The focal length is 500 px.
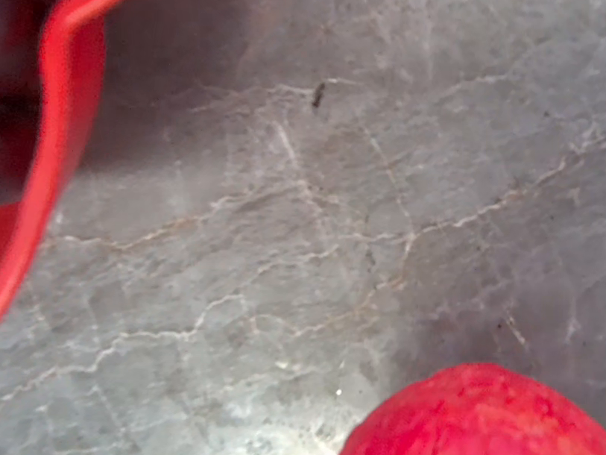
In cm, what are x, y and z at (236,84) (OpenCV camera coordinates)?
(-1.3, -3.1, 12.5)

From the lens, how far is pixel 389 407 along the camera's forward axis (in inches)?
3.46

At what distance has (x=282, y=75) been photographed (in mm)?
120

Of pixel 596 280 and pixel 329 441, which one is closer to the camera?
pixel 596 280

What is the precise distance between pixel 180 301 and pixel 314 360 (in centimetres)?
3.5

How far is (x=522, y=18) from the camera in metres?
0.097

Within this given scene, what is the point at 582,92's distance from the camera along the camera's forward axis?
0.307 ft

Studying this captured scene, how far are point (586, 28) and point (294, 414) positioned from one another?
0.347ft

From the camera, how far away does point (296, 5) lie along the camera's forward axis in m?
0.118

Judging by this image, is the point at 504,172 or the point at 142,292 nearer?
the point at 504,172

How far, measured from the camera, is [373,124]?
11.3 cm

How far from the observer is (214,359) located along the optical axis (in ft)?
0.439

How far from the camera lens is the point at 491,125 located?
102 millimetres

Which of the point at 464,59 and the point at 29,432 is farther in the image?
the point at 29,432

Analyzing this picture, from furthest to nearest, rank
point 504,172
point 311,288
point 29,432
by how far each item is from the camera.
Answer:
1. point 29,432
2. point 311,288
3. point 504,172

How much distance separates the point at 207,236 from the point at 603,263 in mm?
91

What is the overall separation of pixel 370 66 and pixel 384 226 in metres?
0.034

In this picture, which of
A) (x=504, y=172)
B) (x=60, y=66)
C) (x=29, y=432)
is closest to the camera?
(x=60, y=66)

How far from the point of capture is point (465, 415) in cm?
7.6

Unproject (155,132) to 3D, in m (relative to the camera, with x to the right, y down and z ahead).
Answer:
(-0.032, -0.021, 0.134)

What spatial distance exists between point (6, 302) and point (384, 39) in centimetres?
7.8

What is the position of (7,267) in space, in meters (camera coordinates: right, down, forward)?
(-0.036, 0.005, 0.082)

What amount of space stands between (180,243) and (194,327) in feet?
0.062
